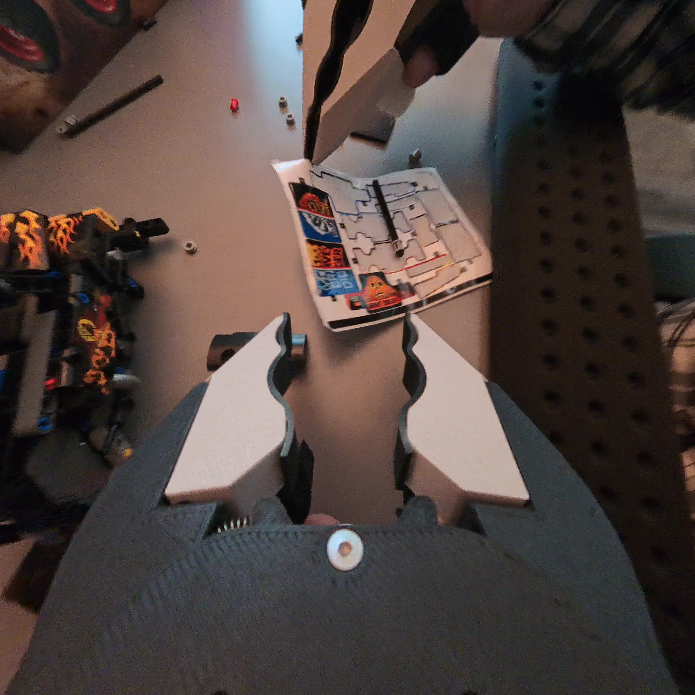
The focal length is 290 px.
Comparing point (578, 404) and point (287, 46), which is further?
point (287, 46)

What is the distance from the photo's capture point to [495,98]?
26.4 centimetres

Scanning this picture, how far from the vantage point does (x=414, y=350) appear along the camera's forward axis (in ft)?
0.34

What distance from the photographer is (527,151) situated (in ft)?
0.71

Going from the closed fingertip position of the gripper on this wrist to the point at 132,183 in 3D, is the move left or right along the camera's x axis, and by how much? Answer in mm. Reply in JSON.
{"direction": "left", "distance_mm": 167}

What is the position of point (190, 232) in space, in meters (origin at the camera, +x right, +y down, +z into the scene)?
(-0.114, -0.084, 0.213)

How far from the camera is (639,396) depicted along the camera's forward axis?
0.16 metres

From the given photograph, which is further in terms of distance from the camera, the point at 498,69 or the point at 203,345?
the point at 498,69

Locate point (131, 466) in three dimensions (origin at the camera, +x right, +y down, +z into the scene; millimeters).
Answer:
(-49, 27, 67)

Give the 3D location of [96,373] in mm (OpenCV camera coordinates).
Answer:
(-112, 12, 130)

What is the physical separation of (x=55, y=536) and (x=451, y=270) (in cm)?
25.3

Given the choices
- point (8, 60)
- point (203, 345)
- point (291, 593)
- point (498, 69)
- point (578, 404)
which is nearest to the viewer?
point (291, 593)

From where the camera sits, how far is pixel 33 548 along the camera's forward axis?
0.480ft

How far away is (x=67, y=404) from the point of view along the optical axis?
0.12 m

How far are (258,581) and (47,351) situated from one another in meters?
0.14

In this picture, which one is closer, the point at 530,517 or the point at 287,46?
the point at 530,517

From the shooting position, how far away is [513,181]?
21.2 cm

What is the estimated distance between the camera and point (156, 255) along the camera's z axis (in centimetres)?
20.6

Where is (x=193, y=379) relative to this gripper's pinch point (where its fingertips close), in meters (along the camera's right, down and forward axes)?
(-0.095, 0.035, 0.027)

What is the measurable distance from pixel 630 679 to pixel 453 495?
0.101 ft

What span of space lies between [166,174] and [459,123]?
0.25m

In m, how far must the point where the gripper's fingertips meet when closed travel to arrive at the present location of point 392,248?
0.09

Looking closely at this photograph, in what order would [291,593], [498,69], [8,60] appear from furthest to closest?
[498,69], [8,60], [291,593]

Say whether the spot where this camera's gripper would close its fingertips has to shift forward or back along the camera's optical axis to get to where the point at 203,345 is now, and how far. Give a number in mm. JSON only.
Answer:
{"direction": "forward", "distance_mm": 34}

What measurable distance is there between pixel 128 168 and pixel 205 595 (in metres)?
0.30

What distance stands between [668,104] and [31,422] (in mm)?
436

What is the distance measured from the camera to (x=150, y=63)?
27.0cm
